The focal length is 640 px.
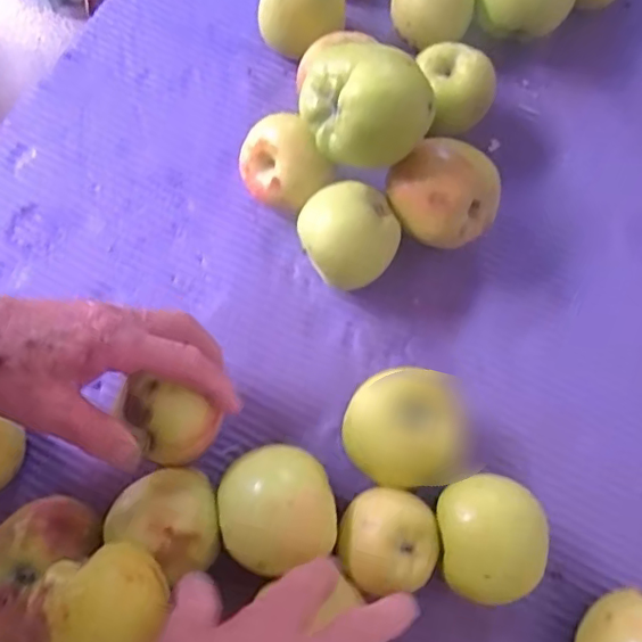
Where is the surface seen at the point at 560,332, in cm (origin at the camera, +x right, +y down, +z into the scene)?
(15.9, 0.8, 42.6)

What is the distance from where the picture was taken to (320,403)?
0.404m

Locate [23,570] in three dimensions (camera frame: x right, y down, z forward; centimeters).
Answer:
(-14.5, 12.2, 31.4)

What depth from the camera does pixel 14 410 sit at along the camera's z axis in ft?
0.969

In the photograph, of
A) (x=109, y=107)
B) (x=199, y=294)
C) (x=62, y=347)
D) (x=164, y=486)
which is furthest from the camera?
(x=109, y=107)

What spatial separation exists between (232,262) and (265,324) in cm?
5.0

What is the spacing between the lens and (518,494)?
0.337m

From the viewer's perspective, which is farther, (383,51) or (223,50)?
(223,50)

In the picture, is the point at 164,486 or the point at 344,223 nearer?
the point at 164,486

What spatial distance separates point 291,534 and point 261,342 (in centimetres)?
13.6

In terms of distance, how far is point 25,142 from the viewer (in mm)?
458

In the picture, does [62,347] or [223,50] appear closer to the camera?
[62,347]

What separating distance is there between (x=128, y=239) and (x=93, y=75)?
14.3 cm

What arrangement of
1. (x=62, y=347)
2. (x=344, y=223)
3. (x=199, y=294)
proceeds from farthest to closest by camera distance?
1. (x=199, y=294)
2. (x=344, y=223)
3. (x=62, y=347)

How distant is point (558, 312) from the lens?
1.414ft

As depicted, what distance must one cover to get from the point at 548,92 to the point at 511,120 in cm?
4.5

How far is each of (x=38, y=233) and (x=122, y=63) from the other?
0.151 metres

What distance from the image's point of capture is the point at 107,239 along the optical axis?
0.438 m

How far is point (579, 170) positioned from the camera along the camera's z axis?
461mm

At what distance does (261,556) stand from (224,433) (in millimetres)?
93

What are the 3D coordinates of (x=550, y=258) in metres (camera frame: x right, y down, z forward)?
(0.157, -0.042, 0.440)

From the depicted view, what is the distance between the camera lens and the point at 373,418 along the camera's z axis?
36.3 centimetres

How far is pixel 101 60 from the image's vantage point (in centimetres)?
48.8
